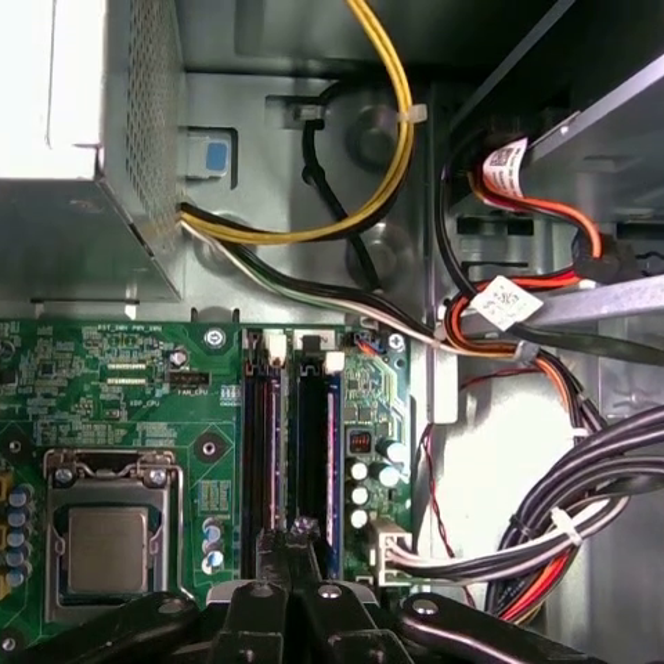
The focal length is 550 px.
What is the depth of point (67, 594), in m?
0.205
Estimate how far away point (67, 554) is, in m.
0.206
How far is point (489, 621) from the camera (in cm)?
9.2
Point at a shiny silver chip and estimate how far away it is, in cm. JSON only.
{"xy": [109, 549], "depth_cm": 20.6}
